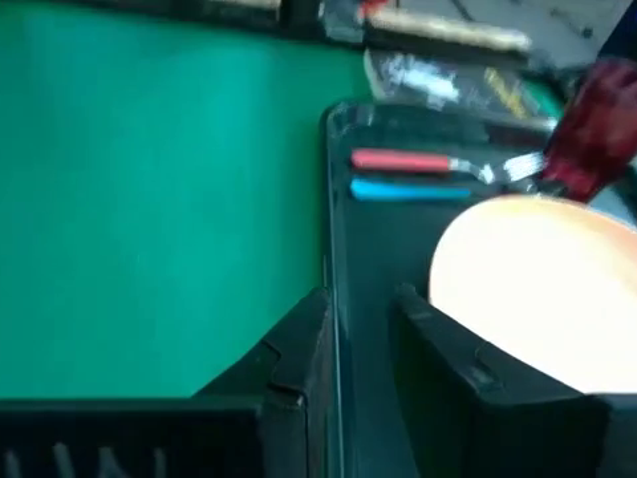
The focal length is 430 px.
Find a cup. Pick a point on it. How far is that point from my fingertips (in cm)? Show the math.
Where the fingertips would meet: at (369, 312), depth ≈ 10.9 cm
Cup: at (627, 105), depth ≈ 35.1 cm
Ahead = object depth - fingertip depth = 35.1 - 10.9 = 24.2 cm
Right of the fingertips ≈ 23.5 cm
Down from the fingertips ≈ -12.8 cm
Straight-line distance = √(ahead² + right² + down²) = √(24.2² + 23.5² + (-12.8)²) = 36.1 cm
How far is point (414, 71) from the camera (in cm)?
53.3
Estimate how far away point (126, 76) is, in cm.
43.9
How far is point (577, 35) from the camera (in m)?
3.60
